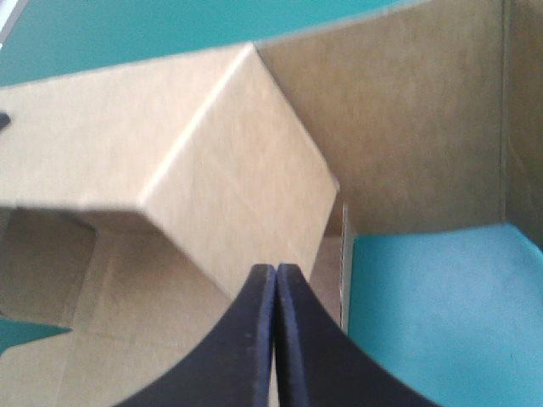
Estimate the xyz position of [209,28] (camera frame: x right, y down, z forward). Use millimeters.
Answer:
(-70, -178, 482)

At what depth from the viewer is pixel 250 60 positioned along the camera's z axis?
0.674 feet

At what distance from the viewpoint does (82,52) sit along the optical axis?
0.578 m

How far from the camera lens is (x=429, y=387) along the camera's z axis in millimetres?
270

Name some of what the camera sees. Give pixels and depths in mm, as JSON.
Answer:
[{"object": "box", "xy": [221, 170], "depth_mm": 188}]

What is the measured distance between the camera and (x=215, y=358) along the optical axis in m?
0.073

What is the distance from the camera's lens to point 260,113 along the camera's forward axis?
0.698 feet

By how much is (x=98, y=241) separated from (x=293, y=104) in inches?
11.38

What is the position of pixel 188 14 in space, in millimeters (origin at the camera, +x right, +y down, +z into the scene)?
(-98, -203, 506)

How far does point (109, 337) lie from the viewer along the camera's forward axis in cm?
38.2

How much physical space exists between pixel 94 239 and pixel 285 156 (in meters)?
0.282

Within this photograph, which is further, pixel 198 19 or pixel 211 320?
pixel 198 19

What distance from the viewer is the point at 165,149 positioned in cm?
16.9

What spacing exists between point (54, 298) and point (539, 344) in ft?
1.277

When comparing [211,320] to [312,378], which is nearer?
[312,378]

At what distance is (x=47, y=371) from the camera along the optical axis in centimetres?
40.1

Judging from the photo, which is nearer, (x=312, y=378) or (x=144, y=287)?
(x=312, y=378)

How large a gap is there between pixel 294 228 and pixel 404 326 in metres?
0.115
